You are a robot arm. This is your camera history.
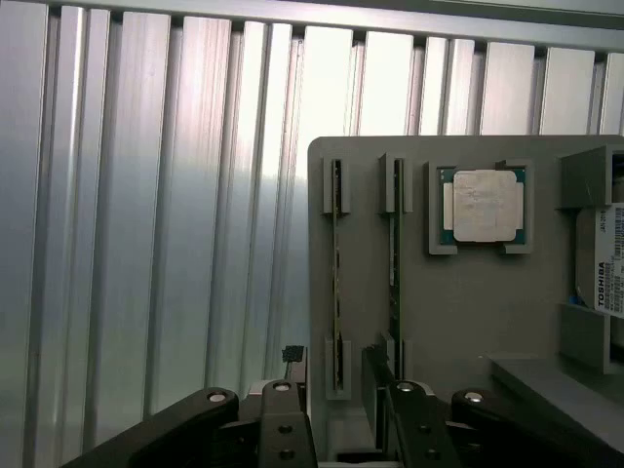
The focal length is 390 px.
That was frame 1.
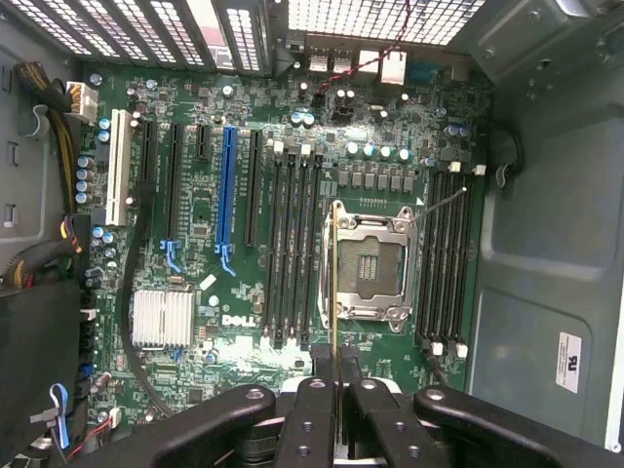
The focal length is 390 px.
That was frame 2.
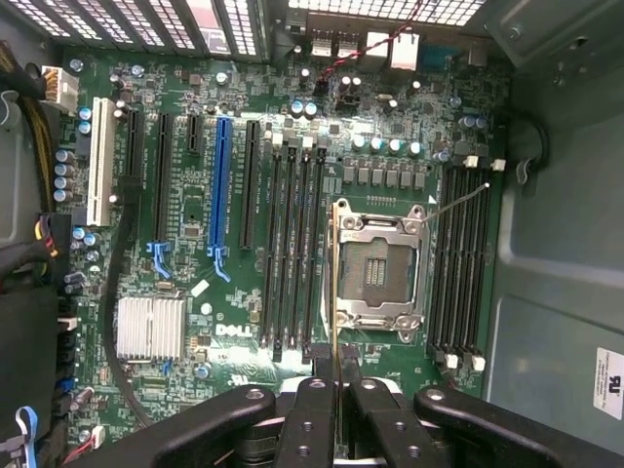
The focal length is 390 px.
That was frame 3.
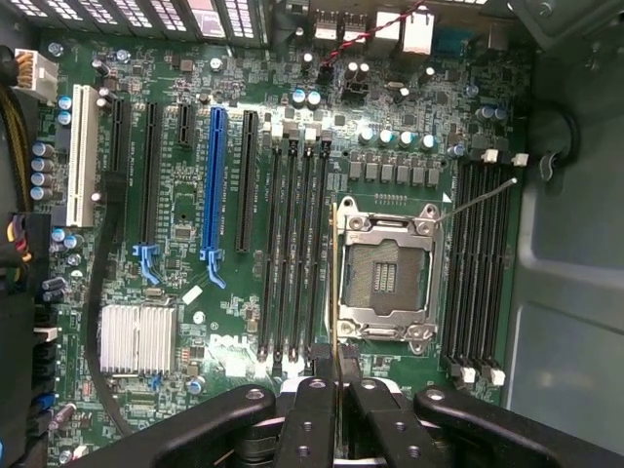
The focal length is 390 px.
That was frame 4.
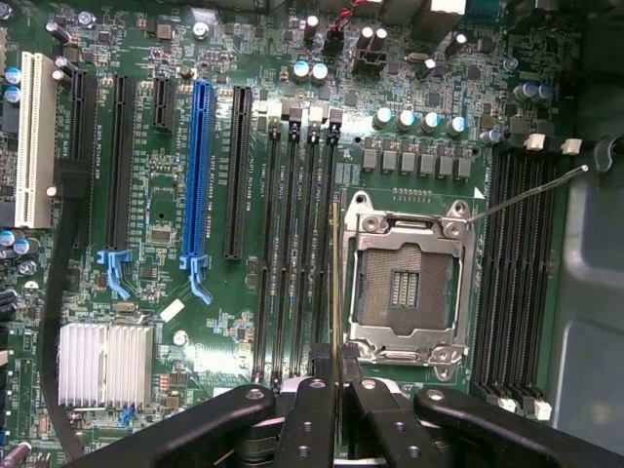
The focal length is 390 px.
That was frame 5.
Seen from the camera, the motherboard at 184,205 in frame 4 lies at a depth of 9.8 inches.
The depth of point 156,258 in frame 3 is 10.2 inches.
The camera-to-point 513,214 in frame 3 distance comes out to 11.0 inches.
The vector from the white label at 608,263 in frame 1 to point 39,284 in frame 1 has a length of 13.7 inches.
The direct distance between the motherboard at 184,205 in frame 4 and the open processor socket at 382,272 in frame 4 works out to 5.4 inches.
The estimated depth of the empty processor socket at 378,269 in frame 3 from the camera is 11.1 inches.
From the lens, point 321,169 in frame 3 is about 10.9 inches away.
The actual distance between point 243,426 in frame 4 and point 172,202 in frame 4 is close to 7.4 inches.
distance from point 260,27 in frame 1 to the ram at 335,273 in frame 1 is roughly 6.6 inches
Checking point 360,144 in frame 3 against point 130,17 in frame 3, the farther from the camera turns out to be point 360,144 in frame 3.
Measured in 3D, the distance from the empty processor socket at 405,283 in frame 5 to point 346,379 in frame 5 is 4.1 inches.
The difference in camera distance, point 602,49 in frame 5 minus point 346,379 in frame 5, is 3.2 inches.
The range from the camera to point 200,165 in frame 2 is 11.8 inches.
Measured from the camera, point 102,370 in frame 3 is 10.9 inches away.
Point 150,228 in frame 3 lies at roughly 10.8 inches from the camera.
